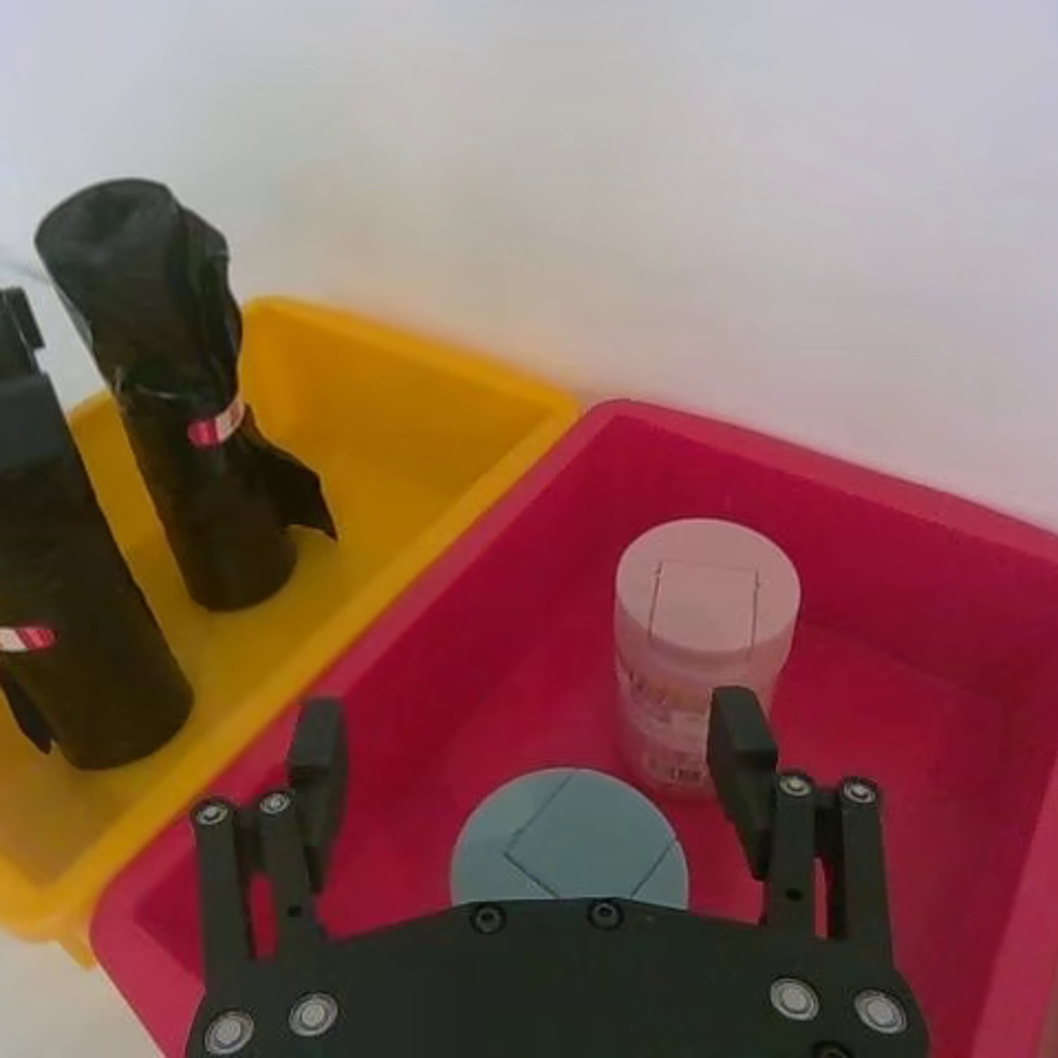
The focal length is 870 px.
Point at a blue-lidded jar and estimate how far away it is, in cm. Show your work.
Position in the image: (569, 840)
Edges: (460, 834), (678, 838)
Size in pixels = √((678 − 460)² + (838 − 834)²) = 218 px
Actual size ≈ 4.6 cm
Distance = focal length × actual size ÷ size in pixels = 870 × 4.6 ÷ 218 = 18.4 cm
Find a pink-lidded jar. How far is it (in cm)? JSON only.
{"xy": [706, 653], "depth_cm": 22.1}
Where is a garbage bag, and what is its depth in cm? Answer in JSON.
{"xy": [34, 560], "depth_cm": 23.1}
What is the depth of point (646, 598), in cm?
23.3
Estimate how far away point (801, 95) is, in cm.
23.5
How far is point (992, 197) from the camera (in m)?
0.222
